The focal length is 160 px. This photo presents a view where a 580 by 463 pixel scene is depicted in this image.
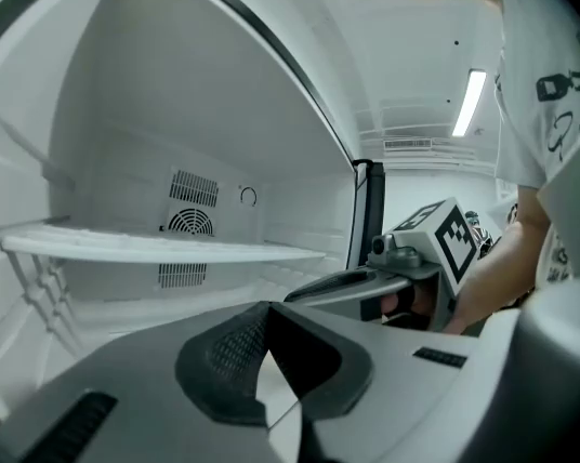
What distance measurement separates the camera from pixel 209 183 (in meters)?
0.27

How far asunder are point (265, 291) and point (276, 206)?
20.2cm

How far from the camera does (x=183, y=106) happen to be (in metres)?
0.13

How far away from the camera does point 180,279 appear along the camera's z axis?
24.3cm

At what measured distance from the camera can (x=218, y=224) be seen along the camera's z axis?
0.29 meters

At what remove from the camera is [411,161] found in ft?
8.20

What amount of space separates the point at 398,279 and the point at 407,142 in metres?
3.35

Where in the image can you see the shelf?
[139,246]

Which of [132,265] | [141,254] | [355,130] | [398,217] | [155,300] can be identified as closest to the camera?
[141,254]

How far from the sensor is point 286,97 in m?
0.13

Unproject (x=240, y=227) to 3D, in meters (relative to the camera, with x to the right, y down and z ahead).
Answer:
(-0.106, -0.008, 0.340)

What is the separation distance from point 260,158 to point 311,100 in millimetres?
146

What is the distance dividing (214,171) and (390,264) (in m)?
0.30

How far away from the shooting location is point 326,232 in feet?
1.01

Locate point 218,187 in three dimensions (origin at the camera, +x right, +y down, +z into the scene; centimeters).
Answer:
(-13.5, -8.3, 28.2)

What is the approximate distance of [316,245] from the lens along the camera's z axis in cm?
31.5

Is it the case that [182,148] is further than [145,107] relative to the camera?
Yes

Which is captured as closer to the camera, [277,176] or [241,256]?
[241,256]
